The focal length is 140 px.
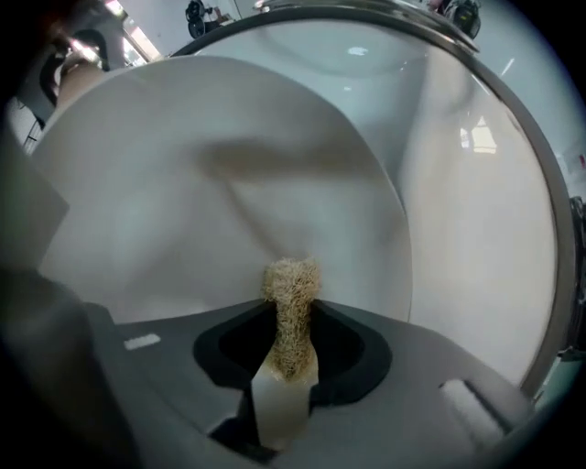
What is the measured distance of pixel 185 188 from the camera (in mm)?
108

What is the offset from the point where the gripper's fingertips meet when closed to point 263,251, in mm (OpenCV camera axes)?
(-21, -35, 14)

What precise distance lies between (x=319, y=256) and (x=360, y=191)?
0.273 feet

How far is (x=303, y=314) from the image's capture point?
102 mm

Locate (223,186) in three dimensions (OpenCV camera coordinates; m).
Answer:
(-0.067, -0.042, 0.117)

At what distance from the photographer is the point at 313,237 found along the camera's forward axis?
14.6 centimetres

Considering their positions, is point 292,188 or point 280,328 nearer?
point 280,328

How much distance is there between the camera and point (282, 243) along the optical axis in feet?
0.410

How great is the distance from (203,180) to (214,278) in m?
0.092

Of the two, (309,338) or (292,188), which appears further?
(292,188)

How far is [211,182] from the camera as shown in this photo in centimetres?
11.5

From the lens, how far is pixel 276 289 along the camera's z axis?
0.104 meters

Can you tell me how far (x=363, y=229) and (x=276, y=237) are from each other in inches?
3.77

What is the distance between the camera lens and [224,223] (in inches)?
4.53

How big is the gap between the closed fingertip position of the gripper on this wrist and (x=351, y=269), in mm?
74

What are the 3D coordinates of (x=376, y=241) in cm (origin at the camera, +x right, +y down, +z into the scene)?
(8.9, 1.1, 13.7)

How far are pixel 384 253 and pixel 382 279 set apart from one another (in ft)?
0.093

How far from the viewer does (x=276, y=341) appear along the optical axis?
10.0cm

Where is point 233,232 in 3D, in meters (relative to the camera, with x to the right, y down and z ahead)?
(-0.054, 0.001, 0.116)

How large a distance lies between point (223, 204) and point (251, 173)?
0.039m

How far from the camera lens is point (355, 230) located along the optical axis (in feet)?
0.484

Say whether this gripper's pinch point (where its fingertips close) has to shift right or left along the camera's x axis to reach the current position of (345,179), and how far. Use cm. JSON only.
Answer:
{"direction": "right", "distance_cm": 5.9}

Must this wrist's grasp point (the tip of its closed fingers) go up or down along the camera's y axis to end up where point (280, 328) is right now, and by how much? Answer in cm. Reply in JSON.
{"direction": "down", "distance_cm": 2.8}

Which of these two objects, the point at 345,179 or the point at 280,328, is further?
the point at 345,179

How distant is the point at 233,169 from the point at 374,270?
6.83 inches
